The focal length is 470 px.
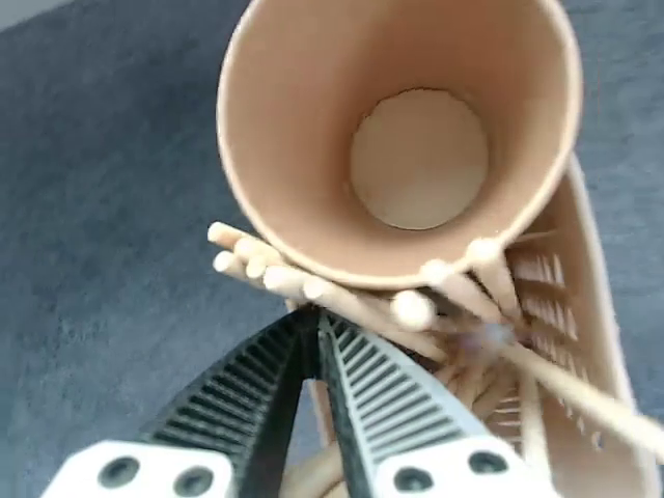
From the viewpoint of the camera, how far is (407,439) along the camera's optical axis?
84 millimetres

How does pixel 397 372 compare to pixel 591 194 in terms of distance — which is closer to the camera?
pixel 397 372

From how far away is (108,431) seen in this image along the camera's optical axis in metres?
0.298

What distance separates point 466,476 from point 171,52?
0.308 m

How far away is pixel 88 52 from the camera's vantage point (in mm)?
313

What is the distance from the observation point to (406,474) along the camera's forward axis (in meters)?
0.074

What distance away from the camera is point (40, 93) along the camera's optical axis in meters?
0.317

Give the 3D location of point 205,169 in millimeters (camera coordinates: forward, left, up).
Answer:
(296, 79, 50)

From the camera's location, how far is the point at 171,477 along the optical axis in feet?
0.235

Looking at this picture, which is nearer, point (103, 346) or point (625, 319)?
point (625, 319)

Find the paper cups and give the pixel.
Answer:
(415, 157)

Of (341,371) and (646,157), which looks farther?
(646,157)

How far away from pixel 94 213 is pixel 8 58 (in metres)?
0.129

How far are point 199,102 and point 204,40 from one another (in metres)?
0.039

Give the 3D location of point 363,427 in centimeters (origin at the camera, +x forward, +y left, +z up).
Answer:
(8.7, -0.6, -3.3)

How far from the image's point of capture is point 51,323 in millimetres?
309

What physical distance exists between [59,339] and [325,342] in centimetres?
25.9

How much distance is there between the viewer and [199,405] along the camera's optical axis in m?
0.092
